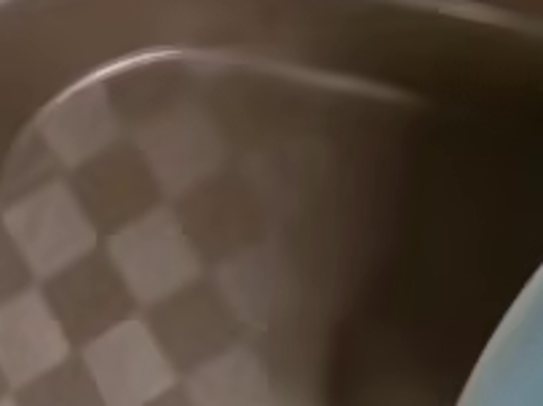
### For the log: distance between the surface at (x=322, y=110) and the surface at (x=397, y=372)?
4 centimeters

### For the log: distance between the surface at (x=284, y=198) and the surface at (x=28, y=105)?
4 centimeters

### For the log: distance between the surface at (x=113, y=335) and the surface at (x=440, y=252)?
5 centimeters

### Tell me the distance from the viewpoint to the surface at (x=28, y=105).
15 centimeters

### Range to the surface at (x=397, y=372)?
13 centimeters

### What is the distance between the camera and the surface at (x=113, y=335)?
14 centimeters

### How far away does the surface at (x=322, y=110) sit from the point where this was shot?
14 centimeters

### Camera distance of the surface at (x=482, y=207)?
13 centimeters

